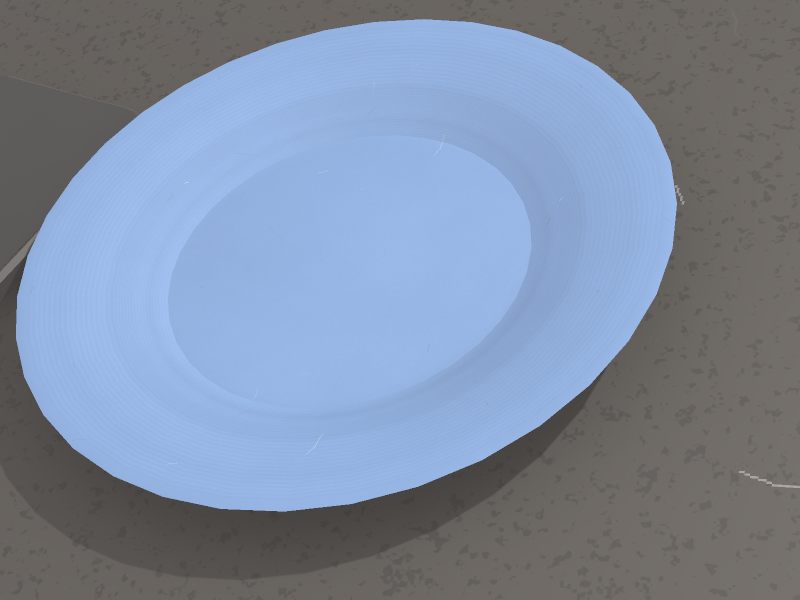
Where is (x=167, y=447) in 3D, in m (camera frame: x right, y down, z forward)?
(-0.056, 0.035, 0.362)

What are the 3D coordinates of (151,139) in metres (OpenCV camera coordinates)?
(-0.073, -0.047, 0.443)

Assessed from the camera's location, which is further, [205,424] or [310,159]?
[310,159]

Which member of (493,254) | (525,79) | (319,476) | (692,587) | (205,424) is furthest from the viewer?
(525,79)

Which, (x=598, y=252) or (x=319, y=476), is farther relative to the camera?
(x=598, y=252)

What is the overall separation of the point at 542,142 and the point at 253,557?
0.14 m

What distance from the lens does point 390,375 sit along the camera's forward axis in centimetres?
37.5

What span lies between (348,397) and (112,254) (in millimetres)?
88

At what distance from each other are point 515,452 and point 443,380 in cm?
2.6

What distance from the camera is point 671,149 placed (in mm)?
413

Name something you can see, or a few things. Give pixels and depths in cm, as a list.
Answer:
- plate (346, 265): 40.4 cm

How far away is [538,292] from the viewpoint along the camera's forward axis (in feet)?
1.24

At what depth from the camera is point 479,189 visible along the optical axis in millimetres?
413

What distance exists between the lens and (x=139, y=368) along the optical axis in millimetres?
387

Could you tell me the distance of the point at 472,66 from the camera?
0.44 m

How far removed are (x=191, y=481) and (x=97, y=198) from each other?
4.43 inches

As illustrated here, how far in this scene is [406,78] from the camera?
0.44m

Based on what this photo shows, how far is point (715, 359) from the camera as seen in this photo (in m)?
0.36
